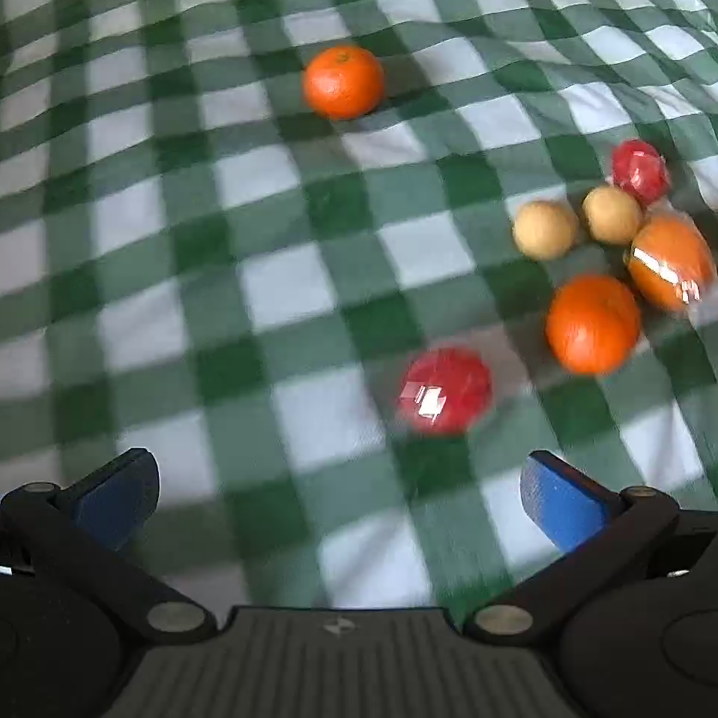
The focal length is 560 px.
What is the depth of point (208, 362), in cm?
20.0
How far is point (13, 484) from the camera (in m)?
0.176
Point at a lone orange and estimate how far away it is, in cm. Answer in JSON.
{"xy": [344, 81], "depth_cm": 23.9}
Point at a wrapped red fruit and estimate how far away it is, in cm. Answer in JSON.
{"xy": [445, 392], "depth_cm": 17.6}
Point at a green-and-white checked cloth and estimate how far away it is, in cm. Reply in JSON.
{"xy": [285, 285], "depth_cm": 21.4}
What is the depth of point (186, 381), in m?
0.197
